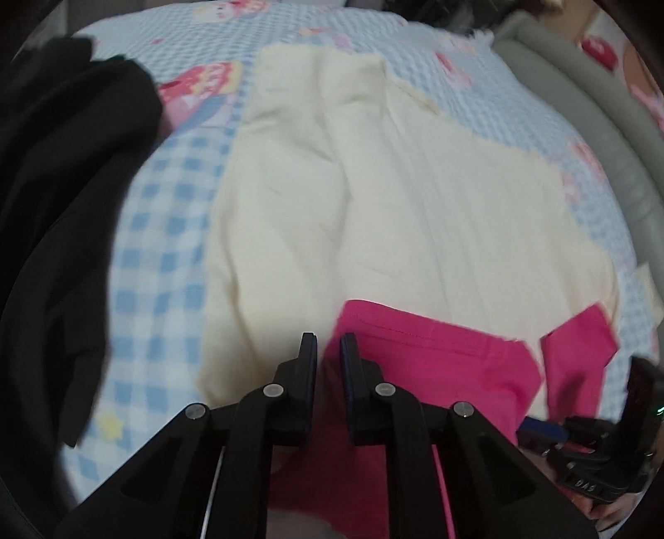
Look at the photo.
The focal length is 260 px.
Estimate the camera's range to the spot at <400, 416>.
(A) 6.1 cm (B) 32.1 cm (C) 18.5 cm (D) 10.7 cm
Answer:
A
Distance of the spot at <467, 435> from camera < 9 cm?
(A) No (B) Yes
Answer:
B
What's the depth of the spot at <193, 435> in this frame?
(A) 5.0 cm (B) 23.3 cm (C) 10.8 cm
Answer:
A
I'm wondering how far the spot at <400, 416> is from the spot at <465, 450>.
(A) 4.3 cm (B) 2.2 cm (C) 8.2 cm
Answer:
B
